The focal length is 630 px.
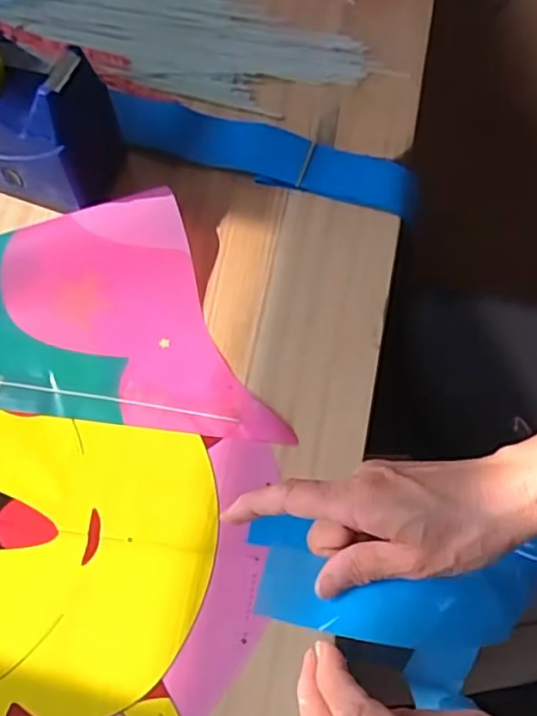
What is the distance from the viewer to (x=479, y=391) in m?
0.445

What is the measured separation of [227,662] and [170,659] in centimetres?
3.3

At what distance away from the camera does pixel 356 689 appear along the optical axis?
0.816ft

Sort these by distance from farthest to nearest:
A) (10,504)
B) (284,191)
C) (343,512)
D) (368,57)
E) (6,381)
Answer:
(368,57)
(284,191)
(6,381)
(10,504)
(343,512)

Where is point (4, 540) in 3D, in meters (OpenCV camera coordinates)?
(-0.165, 0.116, 0.378)

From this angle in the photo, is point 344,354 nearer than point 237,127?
Yes

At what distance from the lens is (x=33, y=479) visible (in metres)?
0.396

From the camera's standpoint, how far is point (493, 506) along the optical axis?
278mm

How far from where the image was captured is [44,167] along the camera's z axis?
0.461 m

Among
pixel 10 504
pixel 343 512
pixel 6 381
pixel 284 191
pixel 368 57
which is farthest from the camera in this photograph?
pixel 368 57

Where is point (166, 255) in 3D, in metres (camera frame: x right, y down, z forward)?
(-0.072, -0.067, 0.463)

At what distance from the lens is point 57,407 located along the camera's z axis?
42.2 cm

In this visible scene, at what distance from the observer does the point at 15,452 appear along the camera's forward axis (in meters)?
0.404

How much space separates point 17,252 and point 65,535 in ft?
0.676

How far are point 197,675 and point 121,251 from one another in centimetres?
28.9

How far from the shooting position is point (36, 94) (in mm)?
421

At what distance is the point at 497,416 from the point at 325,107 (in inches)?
11.38

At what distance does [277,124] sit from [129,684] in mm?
428

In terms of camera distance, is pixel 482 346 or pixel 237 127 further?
pixel 237 127

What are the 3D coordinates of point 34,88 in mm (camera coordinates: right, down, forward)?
(-149, -165, 434)

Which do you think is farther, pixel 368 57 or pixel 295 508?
pixel 368 57

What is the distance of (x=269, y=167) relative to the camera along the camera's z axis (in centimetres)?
50.9

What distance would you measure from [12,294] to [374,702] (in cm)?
35.8
